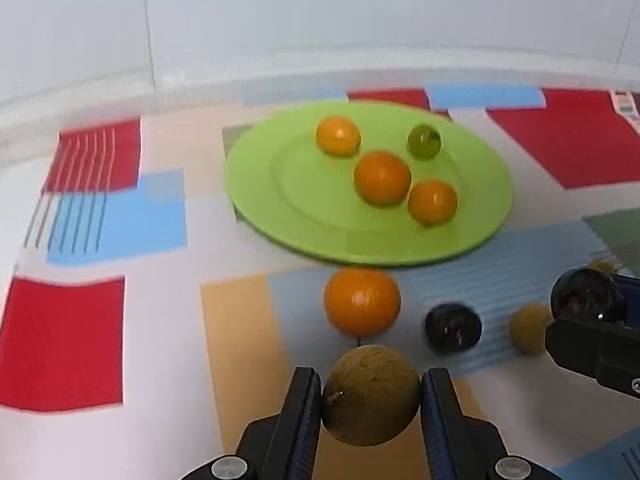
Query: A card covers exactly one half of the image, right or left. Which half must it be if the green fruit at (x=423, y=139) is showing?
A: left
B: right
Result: A: left
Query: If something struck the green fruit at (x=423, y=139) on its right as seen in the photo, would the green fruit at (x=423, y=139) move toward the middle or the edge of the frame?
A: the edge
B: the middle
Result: B: the middle
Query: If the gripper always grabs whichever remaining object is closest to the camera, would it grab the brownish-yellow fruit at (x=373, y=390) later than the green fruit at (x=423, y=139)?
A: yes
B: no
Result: B: no
